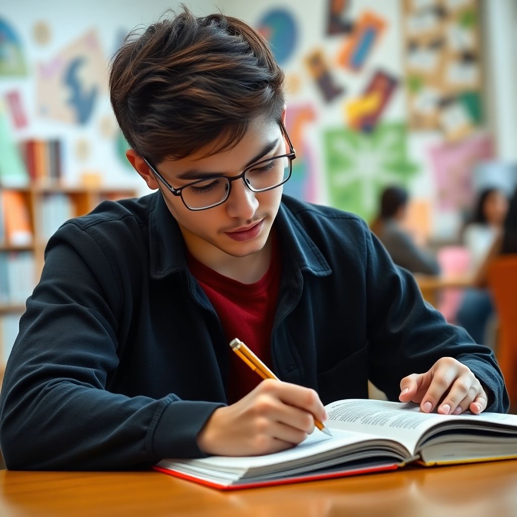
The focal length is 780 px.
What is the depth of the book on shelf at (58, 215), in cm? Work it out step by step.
Endpoints: (46, 194), (46, 241)
Real size ≈ 31.3 cm
Apparent size = 241 - 194 = 47 px
Depth = focal length × real size / apparent size = 780 × 31.3 / 47 = 519.4 cm
